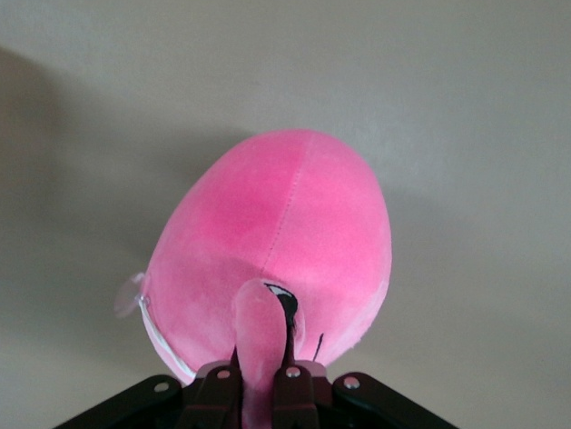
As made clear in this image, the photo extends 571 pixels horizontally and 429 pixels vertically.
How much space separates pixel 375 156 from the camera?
0.38 meters

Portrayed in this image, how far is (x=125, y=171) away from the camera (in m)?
0.39

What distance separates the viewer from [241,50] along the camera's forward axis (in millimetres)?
362

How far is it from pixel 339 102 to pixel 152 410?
33.5cm

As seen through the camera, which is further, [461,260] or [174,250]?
[461,260]

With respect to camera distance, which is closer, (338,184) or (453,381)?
(338,184)

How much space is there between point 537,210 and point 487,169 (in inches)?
3.04

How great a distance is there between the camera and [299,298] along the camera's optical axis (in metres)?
0.15

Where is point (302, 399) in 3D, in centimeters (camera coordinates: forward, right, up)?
(9.8, 0.5, -5.2)

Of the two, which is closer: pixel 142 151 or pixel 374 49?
pixel 374 49

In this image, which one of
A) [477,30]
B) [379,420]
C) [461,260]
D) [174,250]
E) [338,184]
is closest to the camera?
[379,420]

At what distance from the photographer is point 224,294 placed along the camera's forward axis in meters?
0.15

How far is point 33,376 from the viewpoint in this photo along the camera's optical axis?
0.44 metres

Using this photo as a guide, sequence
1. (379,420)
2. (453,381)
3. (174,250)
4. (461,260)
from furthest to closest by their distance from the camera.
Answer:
(453,381)
(461,260)
(174,250)
(379,420)

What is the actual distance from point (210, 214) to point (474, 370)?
1.405 ft

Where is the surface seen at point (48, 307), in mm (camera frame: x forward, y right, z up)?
(424, -287, -113)

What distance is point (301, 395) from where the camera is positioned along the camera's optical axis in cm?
10.1

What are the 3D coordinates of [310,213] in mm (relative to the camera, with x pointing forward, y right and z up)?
(170, 12, 1)

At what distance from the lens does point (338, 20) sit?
354mm

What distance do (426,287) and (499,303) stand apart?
0.304 feet

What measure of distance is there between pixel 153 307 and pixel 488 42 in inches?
15.65

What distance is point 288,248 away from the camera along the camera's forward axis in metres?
0.16

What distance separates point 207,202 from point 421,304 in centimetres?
33.6
